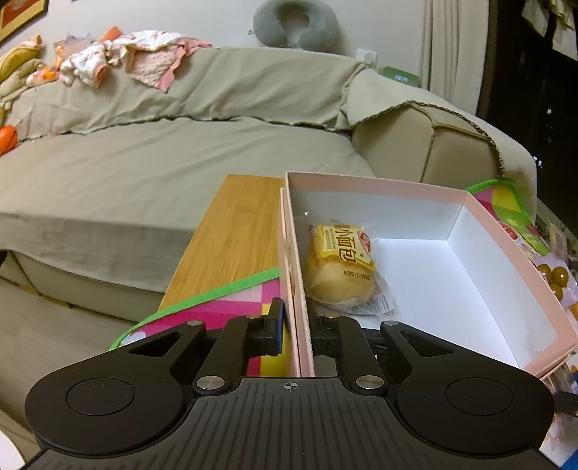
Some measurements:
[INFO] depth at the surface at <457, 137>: 33 centimeters
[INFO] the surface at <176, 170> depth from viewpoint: 51 centimeters
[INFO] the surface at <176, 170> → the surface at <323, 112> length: 56 centimeters
